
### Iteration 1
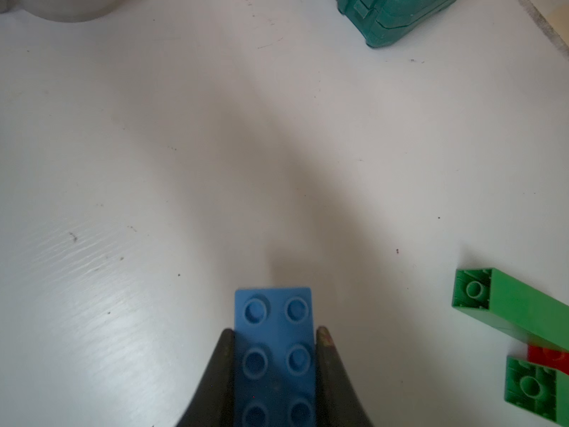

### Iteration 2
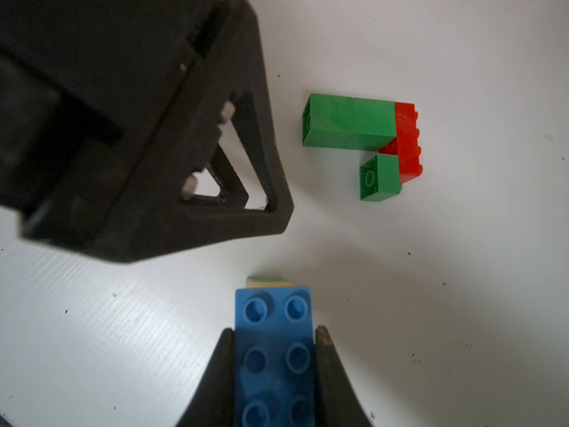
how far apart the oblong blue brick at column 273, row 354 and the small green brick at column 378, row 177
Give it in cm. Roughly 16.5cm.
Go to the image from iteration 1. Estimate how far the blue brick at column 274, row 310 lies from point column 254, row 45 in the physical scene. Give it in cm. Roughly 23.1cm in a straight line.
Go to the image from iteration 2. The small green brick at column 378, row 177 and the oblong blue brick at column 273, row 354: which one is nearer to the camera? It looks like the oblong blue brick is nearer.
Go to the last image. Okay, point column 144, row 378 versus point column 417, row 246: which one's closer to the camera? Should be point column 144, row 378.
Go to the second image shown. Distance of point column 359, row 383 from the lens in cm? That's 20.8cm.
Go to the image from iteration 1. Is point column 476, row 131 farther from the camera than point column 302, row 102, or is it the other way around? Looks like point column 476, row 131.
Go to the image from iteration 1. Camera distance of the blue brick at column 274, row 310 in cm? It's 8.7cm away.
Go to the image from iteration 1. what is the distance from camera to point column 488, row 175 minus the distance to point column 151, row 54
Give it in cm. by 7.2cm
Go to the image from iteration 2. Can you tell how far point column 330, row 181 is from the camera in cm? Around 23.3cm.
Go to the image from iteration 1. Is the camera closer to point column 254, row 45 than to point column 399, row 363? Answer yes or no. no
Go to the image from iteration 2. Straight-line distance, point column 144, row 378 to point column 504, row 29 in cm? They're about 52.7cm apart.
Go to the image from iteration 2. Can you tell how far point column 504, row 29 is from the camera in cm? About 31.5cm from the camera.
